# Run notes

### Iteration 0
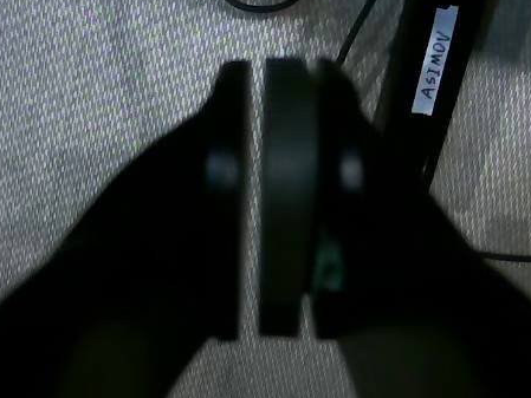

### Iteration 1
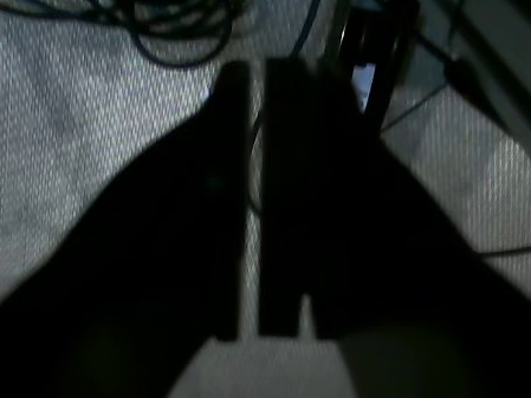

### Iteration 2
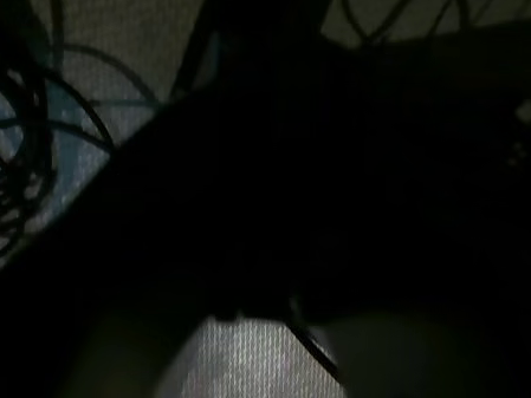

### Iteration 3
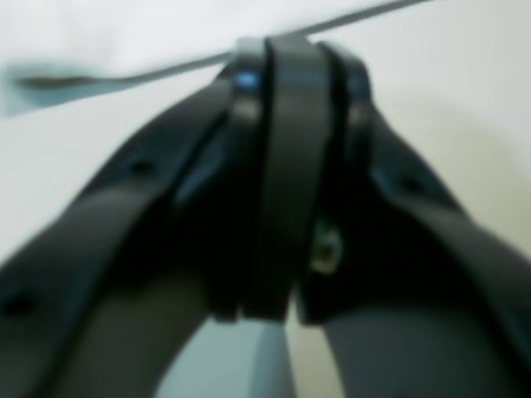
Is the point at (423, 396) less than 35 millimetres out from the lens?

no

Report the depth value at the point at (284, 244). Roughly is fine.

Its depth is about 101 millimetres.

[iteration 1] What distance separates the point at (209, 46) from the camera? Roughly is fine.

666 millimetres from the camera.

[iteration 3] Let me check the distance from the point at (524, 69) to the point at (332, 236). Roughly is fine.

About 100 millimetres.

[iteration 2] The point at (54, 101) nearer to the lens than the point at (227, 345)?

yes

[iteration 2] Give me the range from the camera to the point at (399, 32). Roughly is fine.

Maybe 686 millimetres.

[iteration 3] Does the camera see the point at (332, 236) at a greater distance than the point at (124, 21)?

no

